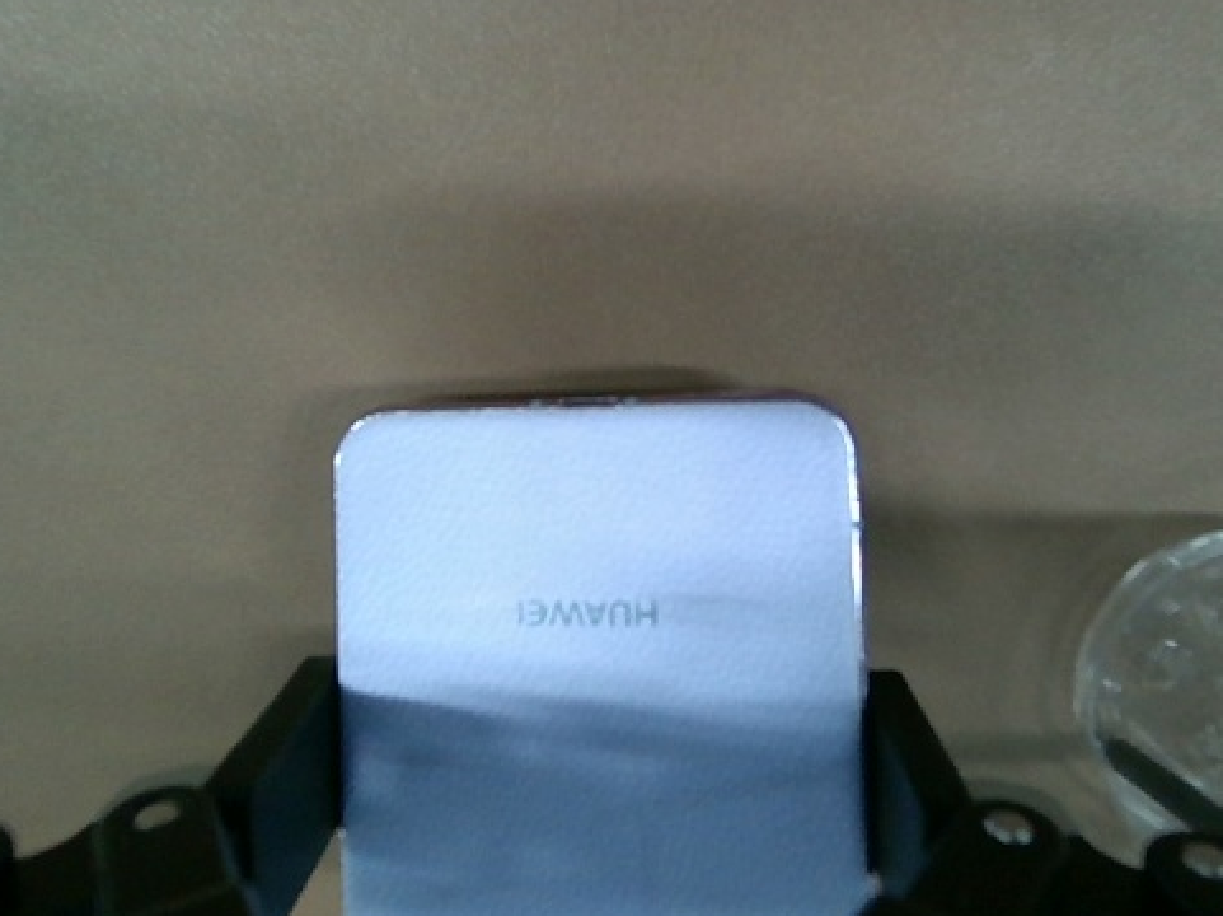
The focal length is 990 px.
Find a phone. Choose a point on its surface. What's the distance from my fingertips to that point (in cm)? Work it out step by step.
Where the fingertips would meet: pixel (615, 701), depth ≈ 16.4 cm
Phone: pixel (603, 645), depth ≈ 13.6 cm
Forward = object depth − fingertip depth = 13.6 − 16.4 = -2.8 cm
Right of the fingertips ≈ 0.0 cm
Down from the fingertips ≈ -1.8 cm
Distance = √(forward² + right² + down²) = √((-2.8)² + 0.0² + (-1.8)²) = 3.3 cm
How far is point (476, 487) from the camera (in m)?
0.138
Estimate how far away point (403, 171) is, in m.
0.150
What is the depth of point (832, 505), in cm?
13.5
